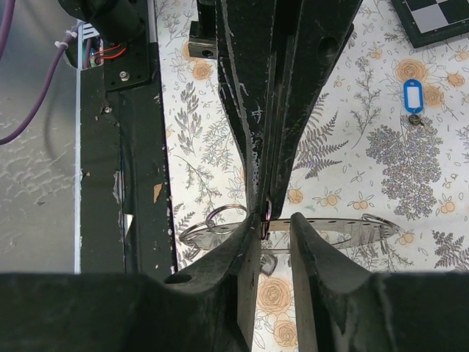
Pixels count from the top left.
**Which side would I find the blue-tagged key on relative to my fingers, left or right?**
Right.

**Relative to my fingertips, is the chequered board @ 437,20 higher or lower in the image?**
Higher.

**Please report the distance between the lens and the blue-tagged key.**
39.9 centimetres.

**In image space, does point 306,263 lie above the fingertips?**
No.

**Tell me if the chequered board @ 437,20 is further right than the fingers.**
Yes.

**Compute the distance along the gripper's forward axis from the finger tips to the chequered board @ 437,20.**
33.5 centimetres.

